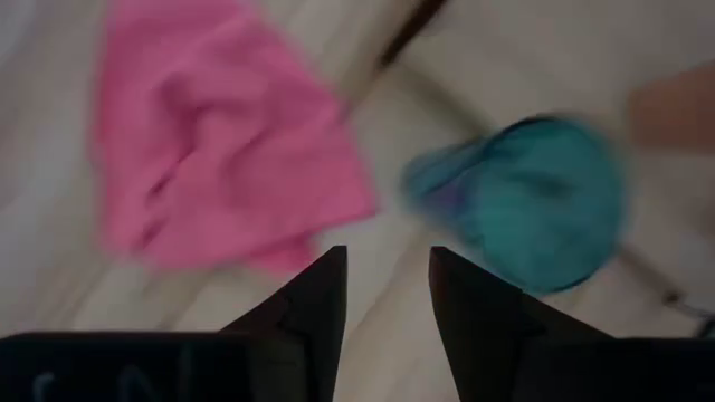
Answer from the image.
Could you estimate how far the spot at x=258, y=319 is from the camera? Somewhere near 63 millimetres.
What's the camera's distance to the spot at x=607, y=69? Looks like 306 millimetres.
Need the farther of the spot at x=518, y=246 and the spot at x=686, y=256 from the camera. The spot at x=686, y=256 is farther.
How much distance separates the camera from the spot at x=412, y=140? 329 millimetres.
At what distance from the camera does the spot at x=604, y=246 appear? The camera is 178 millimetres from the spot at x=604, y=246.
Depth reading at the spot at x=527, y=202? It's 178 millimetres away.
